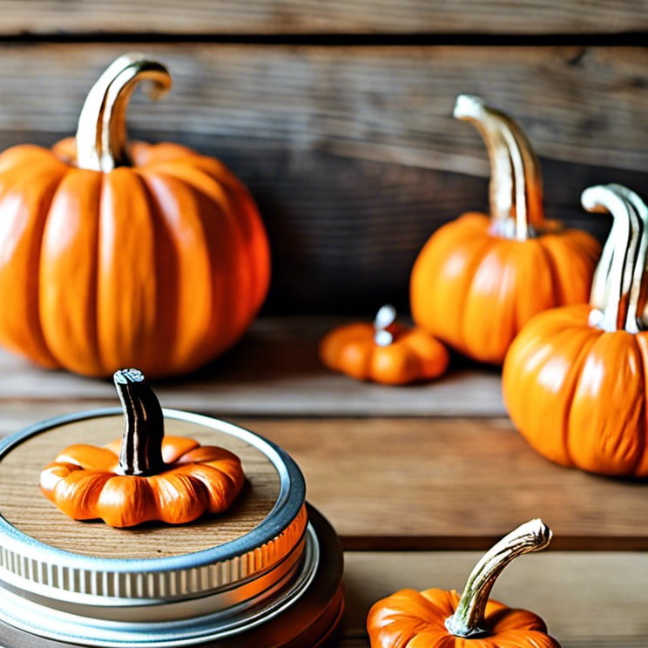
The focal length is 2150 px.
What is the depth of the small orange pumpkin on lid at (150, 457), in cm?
50.6
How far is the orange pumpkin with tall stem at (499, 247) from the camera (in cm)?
66.5
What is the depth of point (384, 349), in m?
0.68
